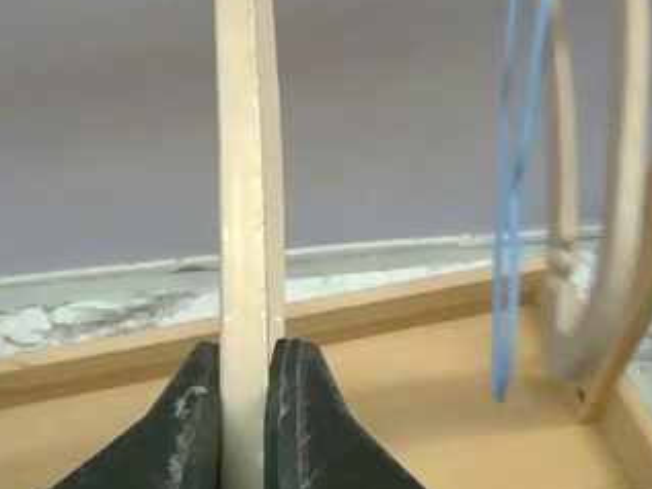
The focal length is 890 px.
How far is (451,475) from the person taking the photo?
0.680 m

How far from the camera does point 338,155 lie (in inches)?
29.88

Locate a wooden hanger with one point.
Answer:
(243, 116)

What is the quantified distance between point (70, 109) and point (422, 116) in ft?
0.930

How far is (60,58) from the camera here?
636mm

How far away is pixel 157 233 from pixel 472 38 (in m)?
0.318

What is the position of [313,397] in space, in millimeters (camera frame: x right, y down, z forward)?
(-2, 20, 114)

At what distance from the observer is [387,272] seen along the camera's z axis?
2.731 ft

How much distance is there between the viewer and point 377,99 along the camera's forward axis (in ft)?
2.367

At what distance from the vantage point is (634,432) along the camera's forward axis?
0.675 meters

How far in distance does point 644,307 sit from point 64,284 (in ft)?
1.591

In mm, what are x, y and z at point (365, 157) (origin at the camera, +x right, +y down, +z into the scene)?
(33, -75, 768)

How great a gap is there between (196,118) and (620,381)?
38.6 centimetres

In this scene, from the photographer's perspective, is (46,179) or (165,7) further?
(46,179)

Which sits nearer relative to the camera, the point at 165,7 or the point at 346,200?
the point at 165,7

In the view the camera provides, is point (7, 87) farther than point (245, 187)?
Yes

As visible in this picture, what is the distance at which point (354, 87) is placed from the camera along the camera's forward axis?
707 millimetres

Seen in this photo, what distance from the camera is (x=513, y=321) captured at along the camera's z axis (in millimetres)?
763
